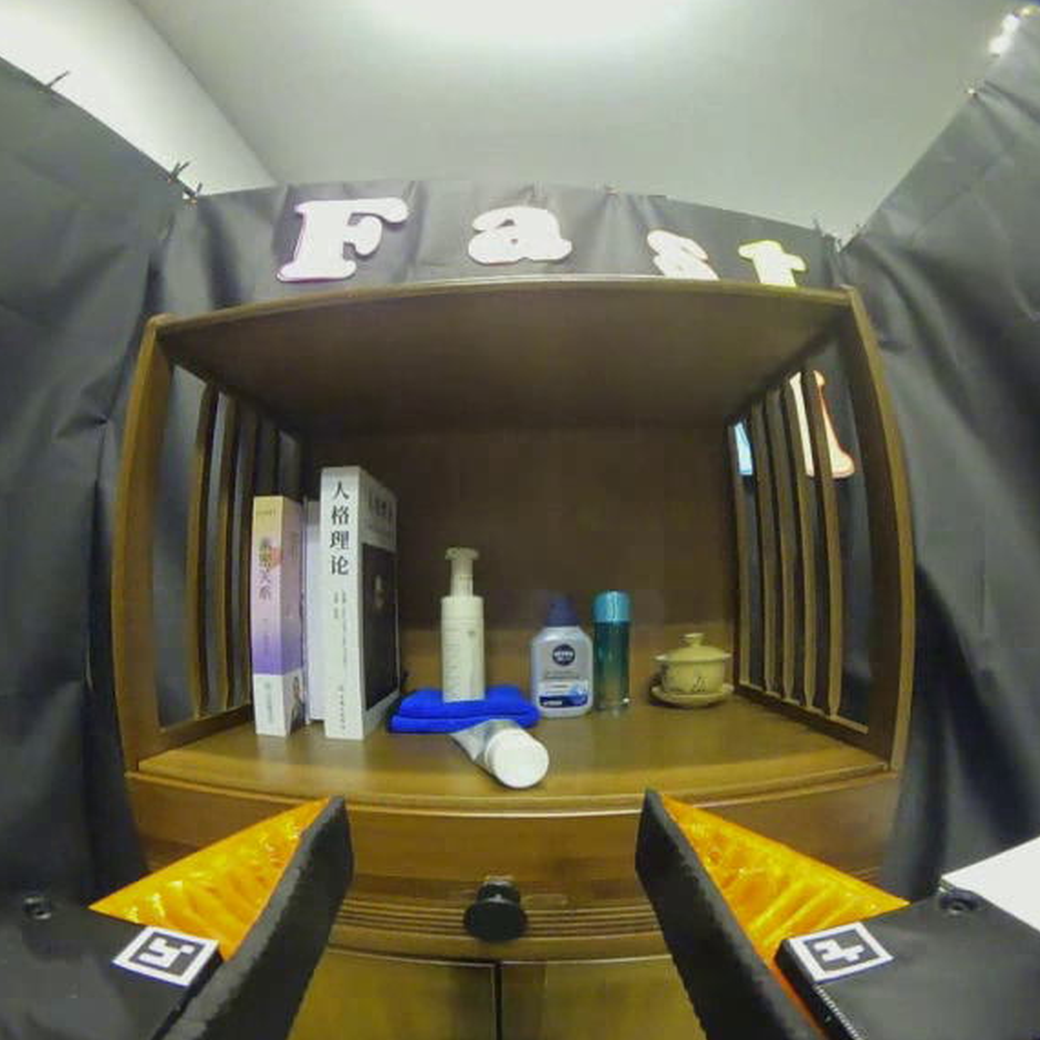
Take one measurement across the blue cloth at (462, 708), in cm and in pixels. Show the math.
Actual span ≈ 12.8 cm
Opposite edges: (394, 712), (532, 705)
Apparent span = √((532 - 394)² + (712 - 705)²) = 138 px
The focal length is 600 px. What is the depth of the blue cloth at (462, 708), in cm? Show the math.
Depth = focal length × actual span / apparent span = 600 × 12.8 / 138 = 55.7 cm
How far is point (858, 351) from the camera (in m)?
0.37
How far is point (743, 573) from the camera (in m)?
0.65
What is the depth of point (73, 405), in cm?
85.2
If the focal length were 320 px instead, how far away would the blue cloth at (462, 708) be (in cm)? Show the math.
Depth = focal length × actual span / apparent span = 320 × 12.8 / 138 = 29.7 cm
